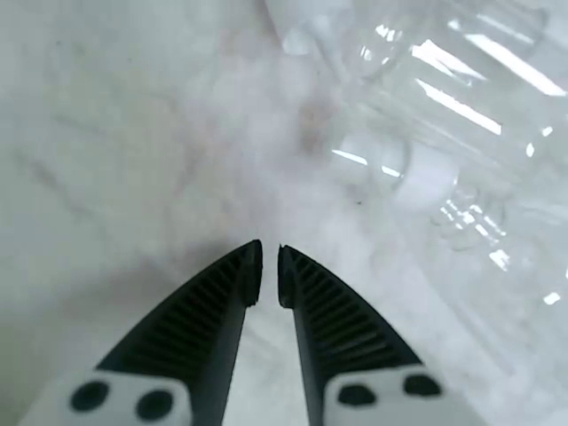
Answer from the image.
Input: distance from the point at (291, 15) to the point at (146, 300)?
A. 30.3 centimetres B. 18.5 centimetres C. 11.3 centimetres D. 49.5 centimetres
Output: C.
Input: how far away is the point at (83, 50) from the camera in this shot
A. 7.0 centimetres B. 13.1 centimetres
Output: B.
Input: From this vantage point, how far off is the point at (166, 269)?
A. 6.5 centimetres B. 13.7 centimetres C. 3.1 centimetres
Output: B.
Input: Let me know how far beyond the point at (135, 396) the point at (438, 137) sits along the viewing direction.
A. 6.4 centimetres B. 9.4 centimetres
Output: B.
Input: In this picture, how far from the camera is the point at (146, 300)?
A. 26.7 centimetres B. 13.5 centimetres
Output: B.
